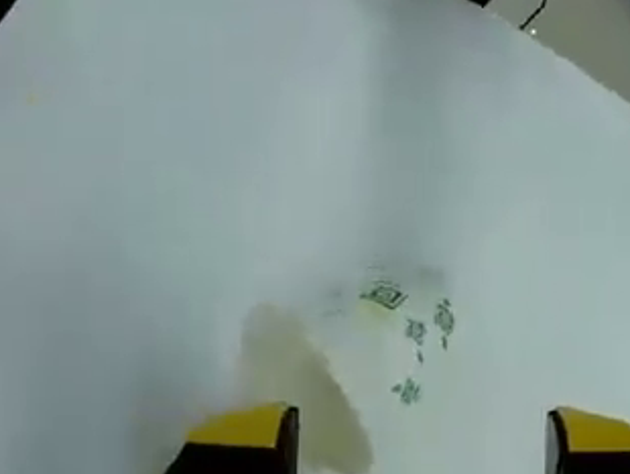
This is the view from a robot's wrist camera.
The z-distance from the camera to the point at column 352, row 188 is 24.5 cm.
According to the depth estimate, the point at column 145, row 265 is 19.2 cm from the camera.
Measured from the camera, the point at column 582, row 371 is 26.6 cm away.
